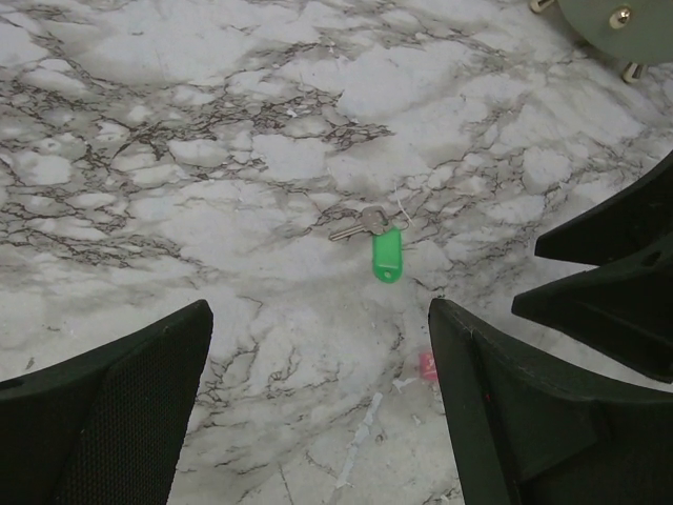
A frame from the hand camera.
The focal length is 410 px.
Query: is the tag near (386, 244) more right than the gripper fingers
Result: yes
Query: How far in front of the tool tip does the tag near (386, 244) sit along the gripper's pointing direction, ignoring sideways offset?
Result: 5.0 inches
